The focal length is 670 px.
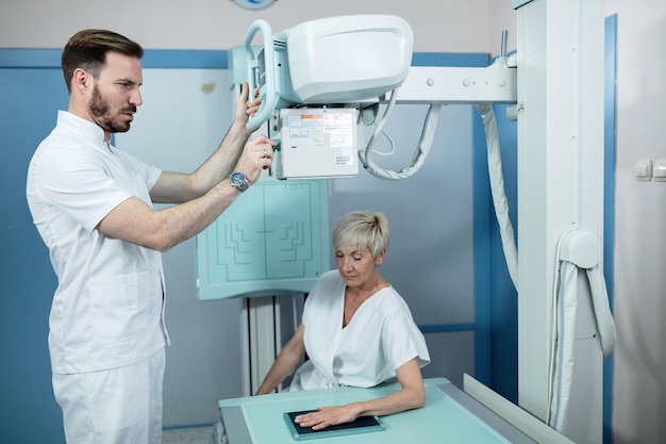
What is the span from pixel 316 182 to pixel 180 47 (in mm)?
974

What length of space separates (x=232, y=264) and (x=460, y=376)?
57.7 inches

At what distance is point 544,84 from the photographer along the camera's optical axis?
1555 millimetres

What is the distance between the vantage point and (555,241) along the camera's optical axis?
1.59m

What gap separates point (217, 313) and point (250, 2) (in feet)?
4.48

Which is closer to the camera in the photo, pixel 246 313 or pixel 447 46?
pixel 246 313

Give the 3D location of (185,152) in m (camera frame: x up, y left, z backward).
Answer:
(0.30, 0.64, -2.92)

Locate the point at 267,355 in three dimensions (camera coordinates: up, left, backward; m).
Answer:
(-0.49, 0.24, -2.45)

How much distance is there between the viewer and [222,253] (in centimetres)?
232

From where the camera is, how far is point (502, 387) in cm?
311

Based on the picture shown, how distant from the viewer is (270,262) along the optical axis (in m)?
2.36

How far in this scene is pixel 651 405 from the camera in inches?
83.9

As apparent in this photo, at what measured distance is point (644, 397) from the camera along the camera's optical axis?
7.10ft

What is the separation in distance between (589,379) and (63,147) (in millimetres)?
1381

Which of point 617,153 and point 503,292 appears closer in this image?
point 617,153

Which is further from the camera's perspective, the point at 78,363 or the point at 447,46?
the point at 447,46

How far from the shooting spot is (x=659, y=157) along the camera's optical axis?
204cm

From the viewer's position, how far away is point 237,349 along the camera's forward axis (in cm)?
304

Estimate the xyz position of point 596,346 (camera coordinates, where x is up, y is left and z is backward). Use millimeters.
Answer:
(-304, -642, -1636)

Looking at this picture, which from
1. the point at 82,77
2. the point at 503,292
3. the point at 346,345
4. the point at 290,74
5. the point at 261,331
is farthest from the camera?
the point at 503,292

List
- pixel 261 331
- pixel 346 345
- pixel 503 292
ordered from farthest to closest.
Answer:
pixel 503 292, pixel 261 331, pixel 346 345

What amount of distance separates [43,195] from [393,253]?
6.03 ft

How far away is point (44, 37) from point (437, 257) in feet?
6.43
